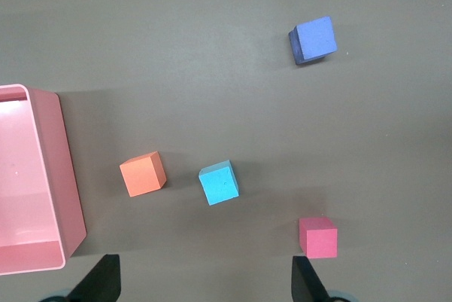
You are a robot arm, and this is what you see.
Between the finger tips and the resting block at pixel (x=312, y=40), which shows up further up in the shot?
The resting block at pixel (x=312, y=40).

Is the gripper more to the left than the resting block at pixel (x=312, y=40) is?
Yes.

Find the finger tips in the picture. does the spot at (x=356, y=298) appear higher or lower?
Lower.

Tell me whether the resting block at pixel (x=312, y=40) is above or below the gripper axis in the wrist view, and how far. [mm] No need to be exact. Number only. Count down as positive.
-220

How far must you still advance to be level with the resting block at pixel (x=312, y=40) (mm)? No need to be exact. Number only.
340

